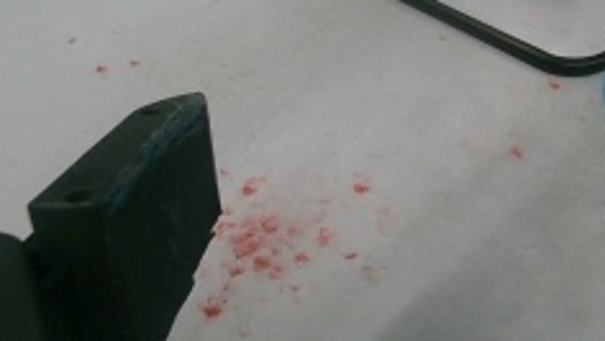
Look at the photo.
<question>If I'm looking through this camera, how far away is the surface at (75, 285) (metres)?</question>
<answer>0.075 m</answer>
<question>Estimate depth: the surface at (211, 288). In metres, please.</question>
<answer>0.150 m</answer>
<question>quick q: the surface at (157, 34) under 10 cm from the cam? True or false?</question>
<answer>false</answer>
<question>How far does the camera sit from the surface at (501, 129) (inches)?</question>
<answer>6.3 in</answer>
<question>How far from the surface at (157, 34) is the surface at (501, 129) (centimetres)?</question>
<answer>13.1 cm</answer>
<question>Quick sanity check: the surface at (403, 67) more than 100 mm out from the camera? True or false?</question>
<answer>true</answer>
